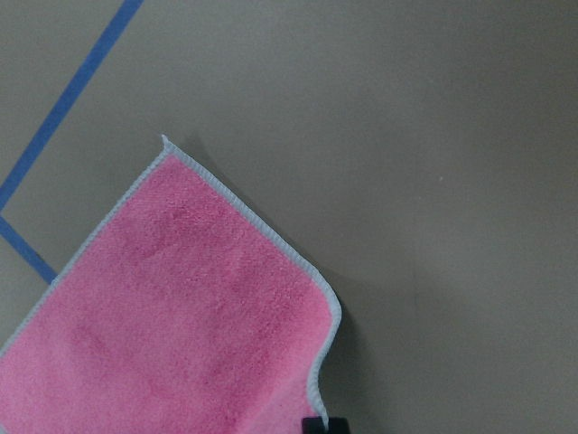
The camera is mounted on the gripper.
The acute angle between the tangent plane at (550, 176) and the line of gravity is 90 deg.
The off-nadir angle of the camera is 13 deg.
